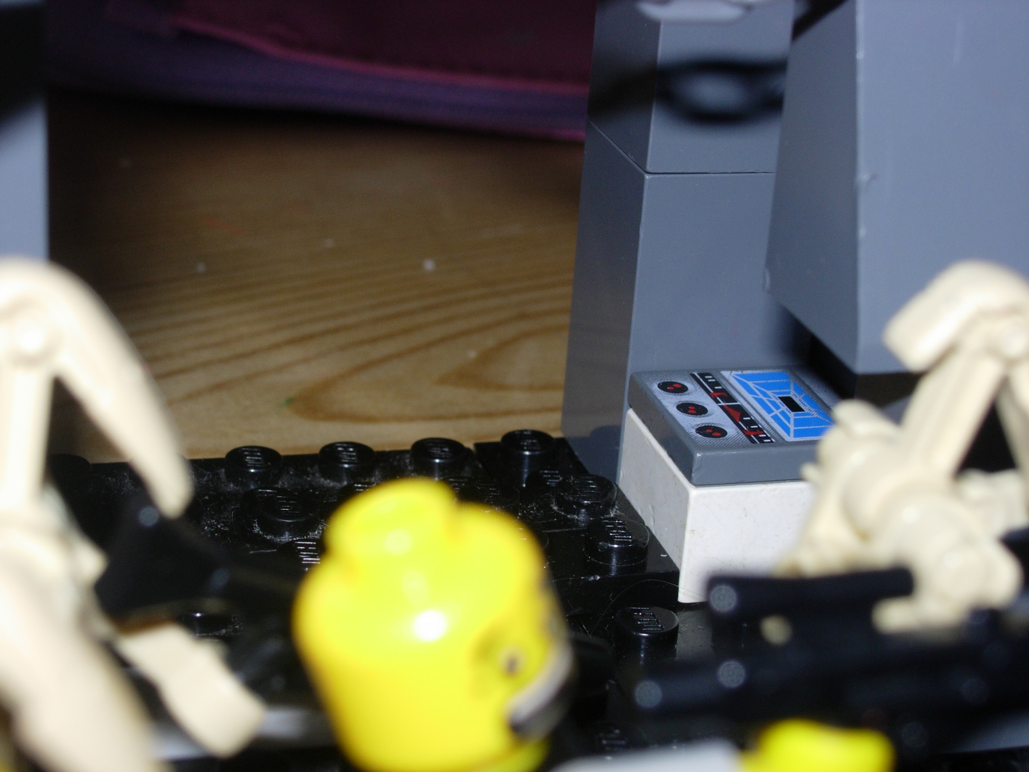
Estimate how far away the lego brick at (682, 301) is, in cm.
20.4
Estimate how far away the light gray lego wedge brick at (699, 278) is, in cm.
20.4
